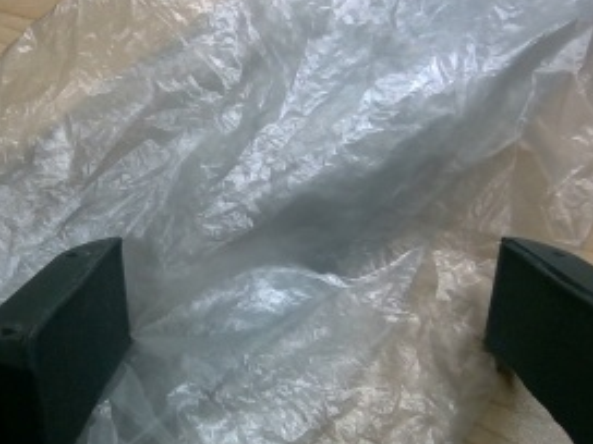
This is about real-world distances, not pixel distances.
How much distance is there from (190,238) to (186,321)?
0.72 inches

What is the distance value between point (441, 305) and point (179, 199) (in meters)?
0.063

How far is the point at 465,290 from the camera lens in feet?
0.357

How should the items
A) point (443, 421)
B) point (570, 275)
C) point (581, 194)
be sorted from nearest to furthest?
point (570, 275)
point (443, 421)
point (581, 194)

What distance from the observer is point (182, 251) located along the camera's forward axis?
10.5 cm

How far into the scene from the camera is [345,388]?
9.7cm

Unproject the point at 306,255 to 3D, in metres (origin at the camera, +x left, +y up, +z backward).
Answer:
(-0.002, -0.008, -0.108)

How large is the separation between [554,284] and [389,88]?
5.3 cm

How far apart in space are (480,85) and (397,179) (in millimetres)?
27

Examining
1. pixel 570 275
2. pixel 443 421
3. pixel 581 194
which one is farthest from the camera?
pixel 581 194

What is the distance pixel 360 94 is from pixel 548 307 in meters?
0.057

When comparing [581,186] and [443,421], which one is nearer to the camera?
[443,421]

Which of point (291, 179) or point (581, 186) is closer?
point (291, 179)

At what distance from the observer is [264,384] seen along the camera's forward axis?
9.6 centimetres

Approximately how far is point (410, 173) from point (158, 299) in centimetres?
6.2

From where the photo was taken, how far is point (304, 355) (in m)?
0.099

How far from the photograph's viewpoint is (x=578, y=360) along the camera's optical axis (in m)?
0.070

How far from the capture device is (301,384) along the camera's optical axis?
9.6 centimetres

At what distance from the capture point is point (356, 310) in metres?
0.105

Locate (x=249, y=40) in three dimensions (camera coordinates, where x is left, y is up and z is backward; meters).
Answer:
(0.011, 0.042, -0.111)

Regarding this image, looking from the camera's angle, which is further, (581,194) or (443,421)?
(581,194)

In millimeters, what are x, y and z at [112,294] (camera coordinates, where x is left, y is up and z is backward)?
(32, -13, -80)

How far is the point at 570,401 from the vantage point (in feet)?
0.236
